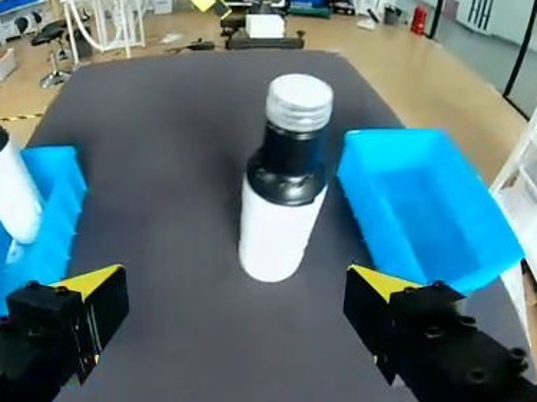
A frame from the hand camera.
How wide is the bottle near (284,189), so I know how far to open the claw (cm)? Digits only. 6.0
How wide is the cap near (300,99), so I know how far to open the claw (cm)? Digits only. 3.9
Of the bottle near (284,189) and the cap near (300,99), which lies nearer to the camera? cap
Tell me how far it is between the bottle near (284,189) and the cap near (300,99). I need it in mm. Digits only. 64
